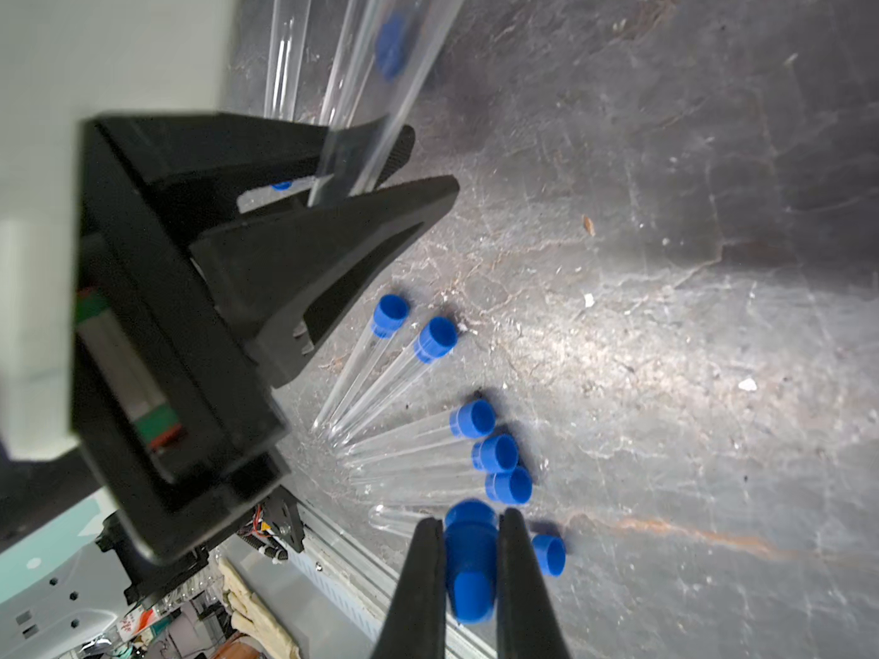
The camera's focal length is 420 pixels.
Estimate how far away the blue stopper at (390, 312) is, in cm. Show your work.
Physical span ≈ 2.2 cm
Opposite edges: (378, 336), (400, 296)
Apparent span = sqrt((400 - 378)^2 + (336 - 296)^2) = 46 px
Distance = focal length * physical span / apparent span = 420 * 2.2 / 46 = 20.1 cm
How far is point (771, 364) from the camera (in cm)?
12.1
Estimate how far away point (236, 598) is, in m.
0.747
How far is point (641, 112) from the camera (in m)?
0.121
